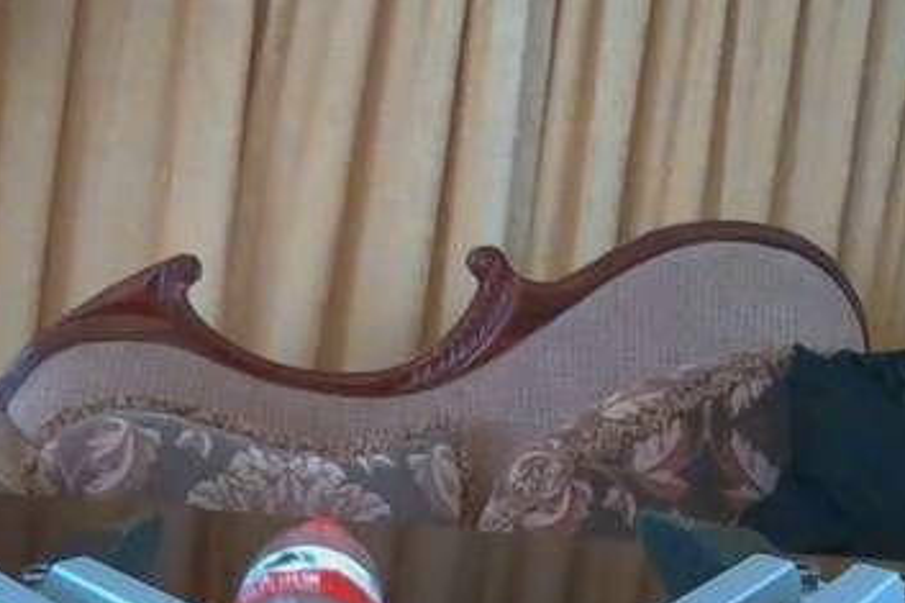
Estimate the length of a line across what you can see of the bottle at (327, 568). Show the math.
Physical span: about 5.5 cm
Edges: (247, 568), (375, 568)
Span in the image = 375 - 247 = 128 px
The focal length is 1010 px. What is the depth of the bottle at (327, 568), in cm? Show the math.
Depth = focal length * physical span / span in the image = 1010 * 5.5 / 128 = 43.4 cm
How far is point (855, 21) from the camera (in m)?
2.502
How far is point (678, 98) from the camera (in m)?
2.483
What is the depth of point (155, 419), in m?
1.570
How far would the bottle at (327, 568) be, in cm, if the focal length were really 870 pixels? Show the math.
Depth = focal length * physical span / span in the image = 870 * 5.5 / 128 = 37.4 cm
